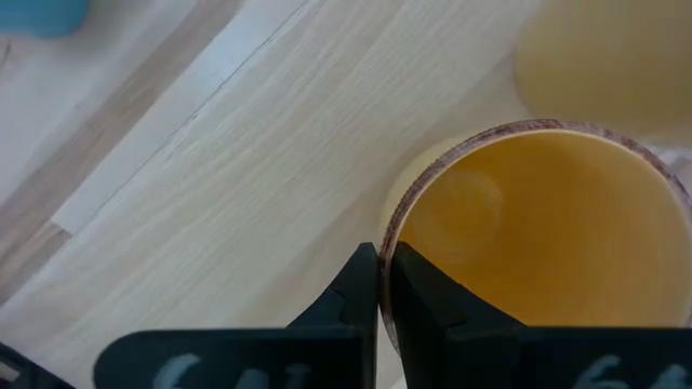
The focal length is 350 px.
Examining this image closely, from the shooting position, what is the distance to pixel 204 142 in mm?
173

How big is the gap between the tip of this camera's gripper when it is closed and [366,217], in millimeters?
83

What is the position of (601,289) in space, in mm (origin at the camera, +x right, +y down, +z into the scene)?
(87, 31, 120)

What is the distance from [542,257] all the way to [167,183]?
176 mm

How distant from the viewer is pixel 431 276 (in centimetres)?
8.1

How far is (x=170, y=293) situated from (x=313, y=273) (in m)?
0.077

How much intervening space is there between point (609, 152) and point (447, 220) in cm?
8.0

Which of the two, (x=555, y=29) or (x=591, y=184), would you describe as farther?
(x=555, y=29)

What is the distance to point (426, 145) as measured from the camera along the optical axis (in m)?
0.188

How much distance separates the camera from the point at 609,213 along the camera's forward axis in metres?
0.116

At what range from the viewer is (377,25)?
17.1 cm

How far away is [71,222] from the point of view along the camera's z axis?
313 mm

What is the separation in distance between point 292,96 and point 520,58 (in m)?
0.120

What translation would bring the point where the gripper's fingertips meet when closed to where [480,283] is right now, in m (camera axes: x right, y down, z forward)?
(0.048, 0.019, 0.046)

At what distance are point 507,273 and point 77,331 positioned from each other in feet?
0.727

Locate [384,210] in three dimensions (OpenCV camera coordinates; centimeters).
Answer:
(1.9, 0.6, 19.2)

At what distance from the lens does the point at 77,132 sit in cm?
29.7

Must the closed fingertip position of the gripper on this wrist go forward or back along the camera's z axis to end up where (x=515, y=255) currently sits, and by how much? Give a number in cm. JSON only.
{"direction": "forward", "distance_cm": 4.4}

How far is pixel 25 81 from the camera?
0.284m

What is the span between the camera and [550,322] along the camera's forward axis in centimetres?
12.6

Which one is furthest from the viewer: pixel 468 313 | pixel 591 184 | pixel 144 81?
pixel 144 81

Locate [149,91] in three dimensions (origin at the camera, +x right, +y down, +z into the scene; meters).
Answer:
(-0.171, -0.092, 0.297)

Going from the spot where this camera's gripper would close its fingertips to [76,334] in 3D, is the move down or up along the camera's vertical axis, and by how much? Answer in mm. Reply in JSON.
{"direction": "down", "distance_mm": 54}

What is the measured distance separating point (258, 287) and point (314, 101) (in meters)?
0.105

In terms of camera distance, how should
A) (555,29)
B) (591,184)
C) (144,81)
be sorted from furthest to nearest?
(144,81) > (555,29) > (591,184)

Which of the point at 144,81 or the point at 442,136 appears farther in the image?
the point at 144,81

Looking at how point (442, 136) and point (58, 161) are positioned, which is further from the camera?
point (58, 161)
